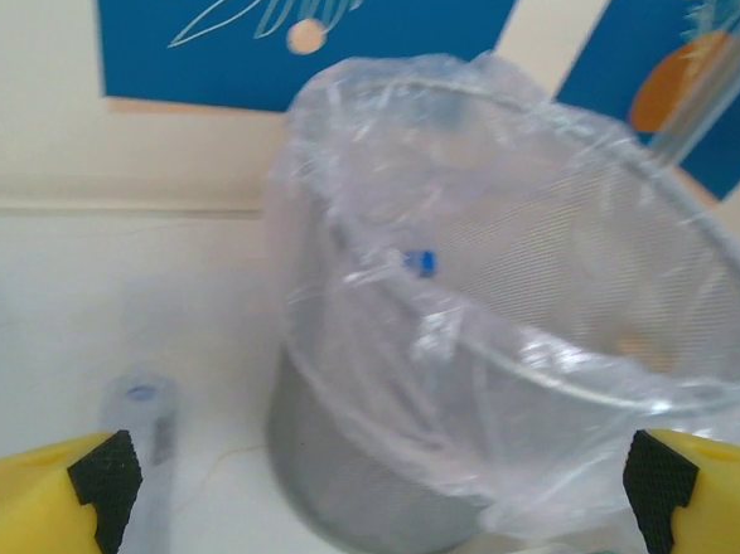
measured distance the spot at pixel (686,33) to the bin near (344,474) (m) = 0.711
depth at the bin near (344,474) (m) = 0.338
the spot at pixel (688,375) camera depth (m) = 0.281
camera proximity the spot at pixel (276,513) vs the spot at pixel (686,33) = spot at pixel (276,513)
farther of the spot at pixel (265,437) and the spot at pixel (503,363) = spot at pixel (265,437)
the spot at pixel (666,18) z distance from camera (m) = 0.624
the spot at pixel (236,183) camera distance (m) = 0.602
